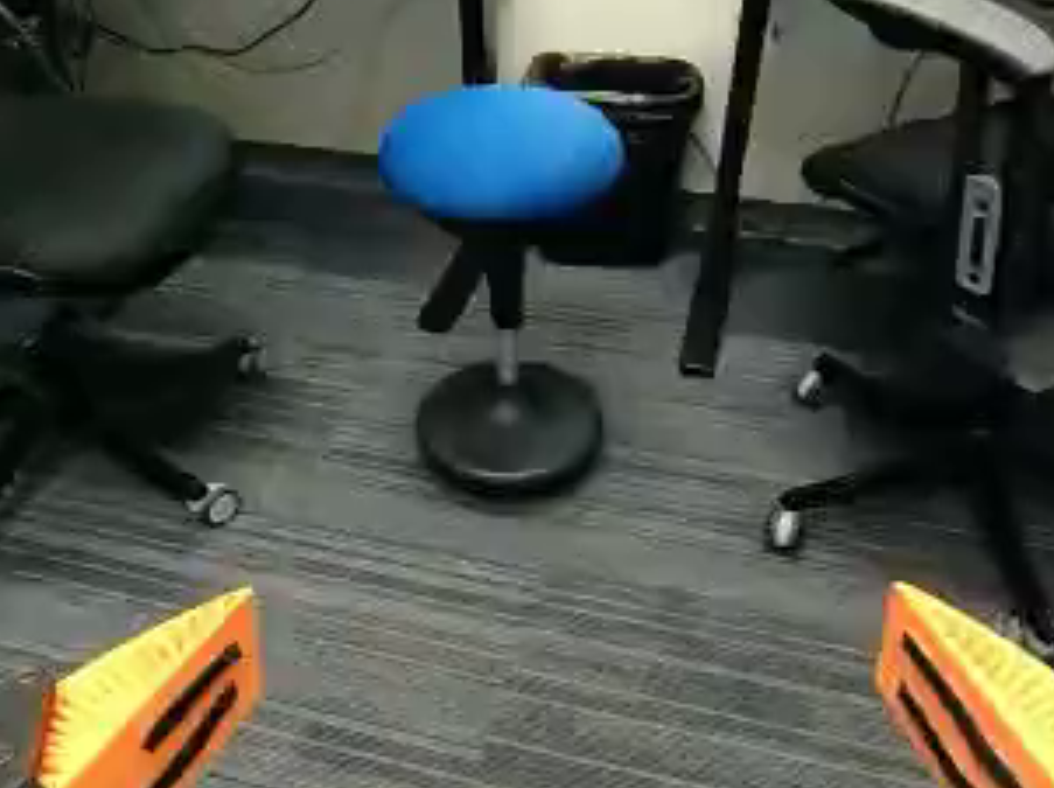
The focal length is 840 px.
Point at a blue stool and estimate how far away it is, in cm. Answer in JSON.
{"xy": [498, 159], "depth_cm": 103.1}
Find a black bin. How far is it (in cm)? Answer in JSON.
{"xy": [653, 96], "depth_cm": 168.6}
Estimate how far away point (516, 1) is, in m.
1.85
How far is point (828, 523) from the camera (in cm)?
135.8
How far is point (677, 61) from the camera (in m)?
1.82
